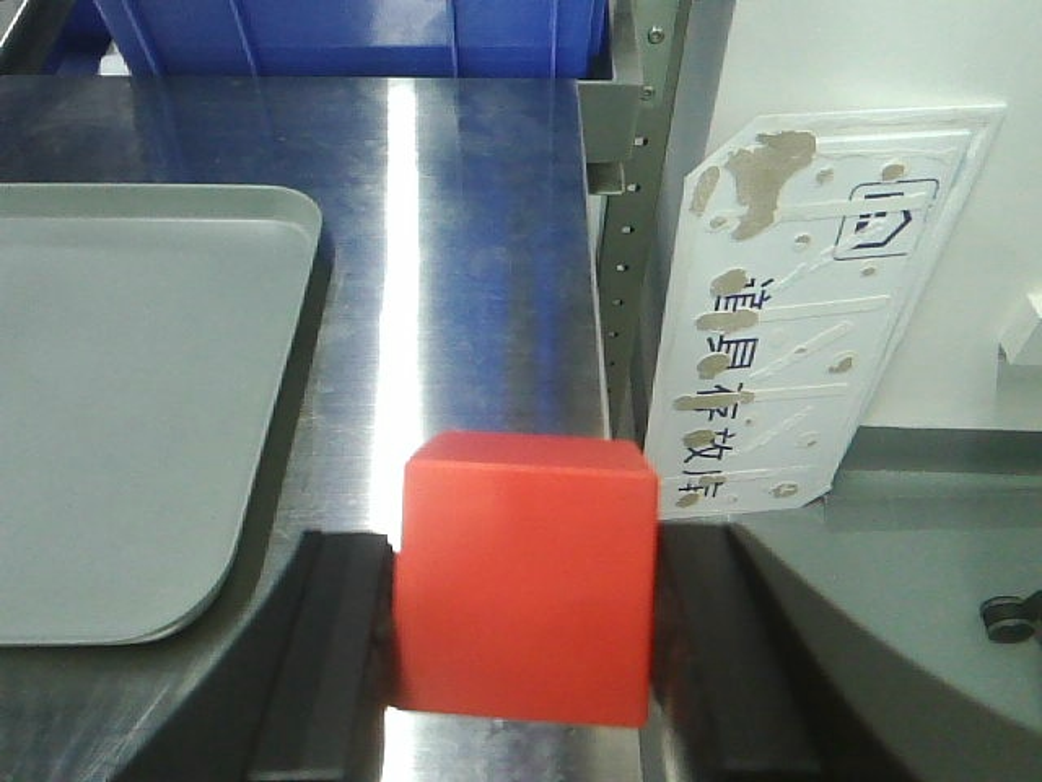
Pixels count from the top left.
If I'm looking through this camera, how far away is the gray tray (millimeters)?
369 mm
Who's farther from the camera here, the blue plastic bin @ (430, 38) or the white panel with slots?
The white panel with slots
